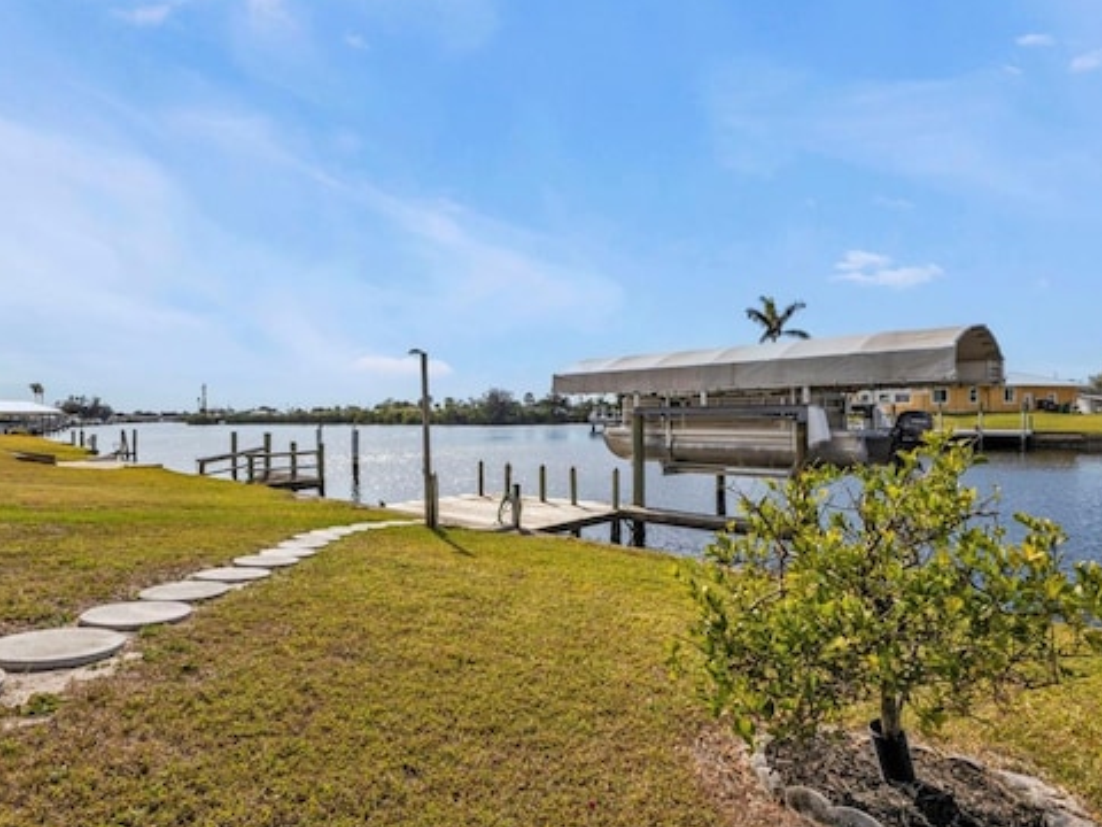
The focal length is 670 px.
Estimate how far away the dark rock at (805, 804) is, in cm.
325.4
